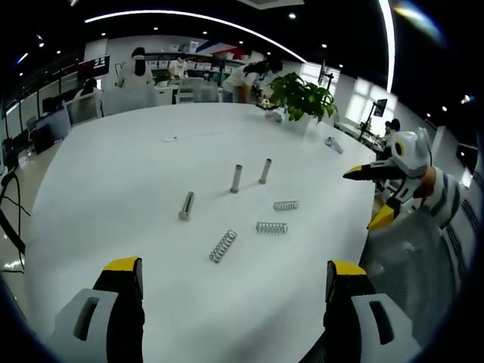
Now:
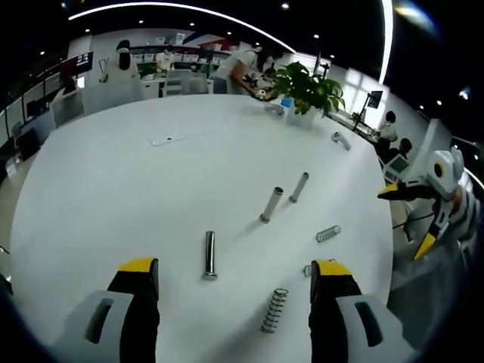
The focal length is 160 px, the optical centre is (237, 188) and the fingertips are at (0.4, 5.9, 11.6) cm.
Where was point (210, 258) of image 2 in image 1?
[187, 206]
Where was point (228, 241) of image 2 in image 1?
[203, 201]
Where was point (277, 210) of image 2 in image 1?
[244, 186]
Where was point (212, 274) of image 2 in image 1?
[186, 213]
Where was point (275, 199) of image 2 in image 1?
[238, 173]
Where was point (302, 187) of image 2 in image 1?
[267, 171]
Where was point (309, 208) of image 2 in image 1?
[275, 188]
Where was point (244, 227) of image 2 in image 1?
[216, 194]
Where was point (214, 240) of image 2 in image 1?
[193, 198]
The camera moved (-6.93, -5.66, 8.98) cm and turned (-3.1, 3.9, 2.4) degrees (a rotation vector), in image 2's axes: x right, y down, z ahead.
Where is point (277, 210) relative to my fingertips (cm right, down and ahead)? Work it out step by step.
Match in image 1: (244, 186)
Lens distortion: small
Without the rotation = (244, 186) rotated by (3.1, -3.9, -2.4) degrees = (233, 177)
Disparity in x = 233 - 277 = -44 px
Pixels from centre = 233 - 237 = -4 px
Depth = (focal length * move right - pixels from centre * move ahead) / disparity = (160 * (-6.93) - (-4) * 8.98) / (-44) = (-1108.8 - (-35.92)) / (-44) = -1072.88 / (-44) = 24.4 cm
Right of the camera ~ 6.1 cm
Down from the camera ~ 3.5 cm
Offset = (right, down, depth) - fingertips = (6.1, 3.5, 24.4) - (0.4, 5.9, 11.6) = (5.7, -2.4, 12.8) cm
If I closed now, would that point be between the fingertips? no
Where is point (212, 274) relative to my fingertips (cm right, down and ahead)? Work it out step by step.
Match in image 1: (186, 213)
Lens distortion: too large to triangulate
Depth ~ 14.4 cm
Right of the camera ~ -2.6 cm
Down from the camera ~ 8.6 cm
Offset = (right, down, depth) - fingertips = (-2.6, 8.6, 14.4) - (0.4, 5.9, 11.6) = (-3.0, 2.7, 2.8) cm
If I closed now, would that point be between the fingertips? no
